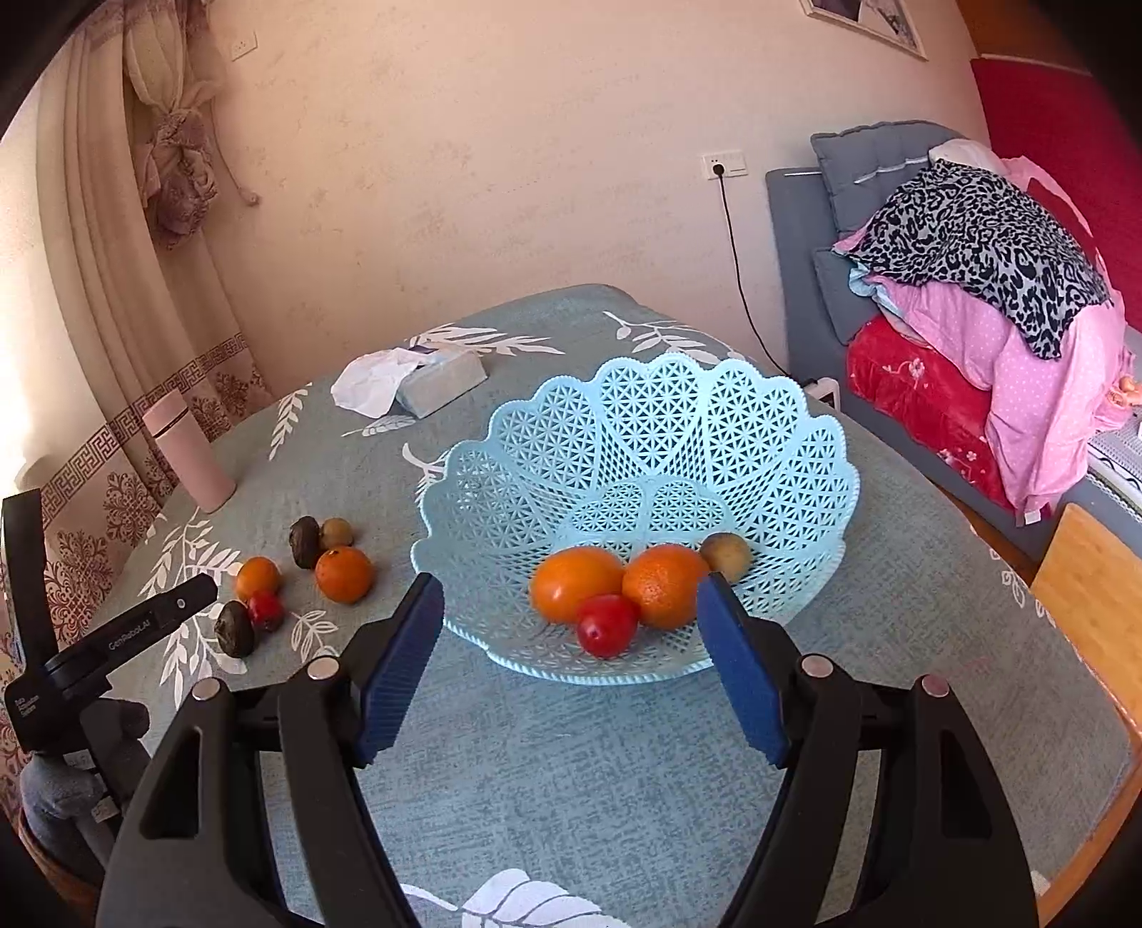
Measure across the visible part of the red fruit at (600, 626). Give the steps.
Actual size ~ 2.5 cm
Edge pixels: (575, 626), (638, 626)
Size in pixels = 638 - 575 = 63 px
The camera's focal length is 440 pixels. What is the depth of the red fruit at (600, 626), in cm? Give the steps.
Depth = focal length * actual size / size in pixels = 440 * 2.5 / 63 = 17.5 cm
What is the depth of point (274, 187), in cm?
80.2
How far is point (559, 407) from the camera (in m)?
0.293
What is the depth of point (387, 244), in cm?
99.5
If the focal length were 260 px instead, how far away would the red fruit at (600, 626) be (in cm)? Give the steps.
Depth = focal length * actual size / size in pixels = 260 * 2.5 / 63 = 10.3 cm
